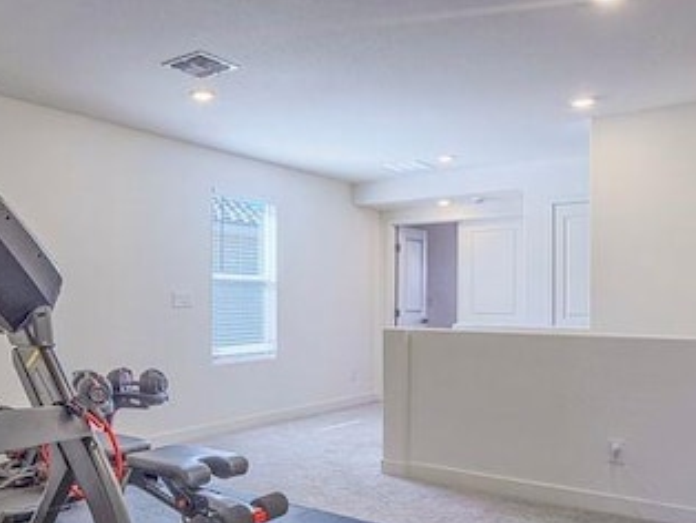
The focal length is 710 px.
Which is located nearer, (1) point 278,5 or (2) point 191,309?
(1) point 278,5

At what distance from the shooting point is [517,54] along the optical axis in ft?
12.9

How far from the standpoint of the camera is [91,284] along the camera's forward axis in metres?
4.76

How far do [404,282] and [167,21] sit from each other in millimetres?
5394

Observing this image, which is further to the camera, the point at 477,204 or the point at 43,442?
the point at 477,204

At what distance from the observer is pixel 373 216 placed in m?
8.01

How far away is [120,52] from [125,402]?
5.99 feet

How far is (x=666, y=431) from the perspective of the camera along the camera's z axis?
389 centimetres

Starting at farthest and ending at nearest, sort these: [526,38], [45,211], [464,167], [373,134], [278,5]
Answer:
1. [464,167]
2. [373,134]
3. [45,211]
4. [526,38]
5. [278,5]

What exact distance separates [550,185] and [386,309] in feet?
7.37

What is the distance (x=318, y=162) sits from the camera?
6.52 metres

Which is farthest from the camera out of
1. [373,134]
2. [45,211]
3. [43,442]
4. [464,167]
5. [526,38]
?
[464,167]

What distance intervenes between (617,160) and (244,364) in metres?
3.23

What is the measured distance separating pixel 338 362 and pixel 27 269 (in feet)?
19.4

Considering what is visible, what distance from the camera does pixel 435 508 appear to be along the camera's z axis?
3941 mm

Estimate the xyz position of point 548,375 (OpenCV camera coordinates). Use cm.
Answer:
(110, 66, 421)

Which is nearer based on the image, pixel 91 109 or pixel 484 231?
pixel 91 109

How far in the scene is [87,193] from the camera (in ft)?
15.6

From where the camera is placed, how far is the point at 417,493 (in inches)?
167

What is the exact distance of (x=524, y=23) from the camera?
139 inches

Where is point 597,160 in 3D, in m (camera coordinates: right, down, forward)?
(1.70, -0.69, 5.36)

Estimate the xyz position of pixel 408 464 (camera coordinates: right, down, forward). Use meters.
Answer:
(0.37, 1.31, 4.59)

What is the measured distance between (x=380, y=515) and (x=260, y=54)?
251cm
